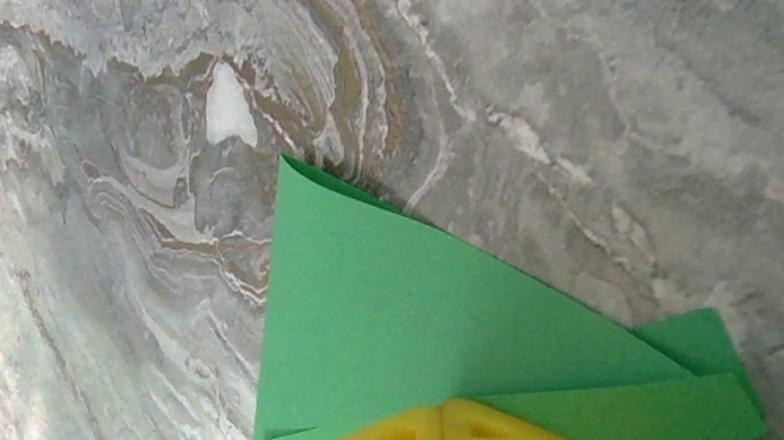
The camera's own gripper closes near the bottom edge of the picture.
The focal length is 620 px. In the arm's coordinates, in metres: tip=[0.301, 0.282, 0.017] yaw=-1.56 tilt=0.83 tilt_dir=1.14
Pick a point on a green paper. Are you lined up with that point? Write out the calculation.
Green paper: at (672, 429)
Going straight down, the gripper lands at: (459, 426)
Offset right in the picture ≈ 0.035 m
Offset up in the picture ≈ 0.013 m
Picture right, in the arm's axes = (cos(yaw), sin(yaw)) = (cos(-1.56), sin(-1.56)) = (0.011, -1.000)
Picture up, in the arm's axes = (-sin(yaw), cos(yaw)) = (1.000, 0.011)
Move = offset right × picture right + offset up × picture up = 0.035 × (0.011, -1.000) + 0.013 × (1.000, 0.011) = (0.013, -0.035) m
Goal = tip + move = (0.301, 0.282) + (0.013, -0.035) = (0.314, 0.247) m
Length of the move = √(0.013² + (-0.035)²) = 0.037 m
Lined up (within 0.02 m)? 0.037 ≥ 0.02, so no
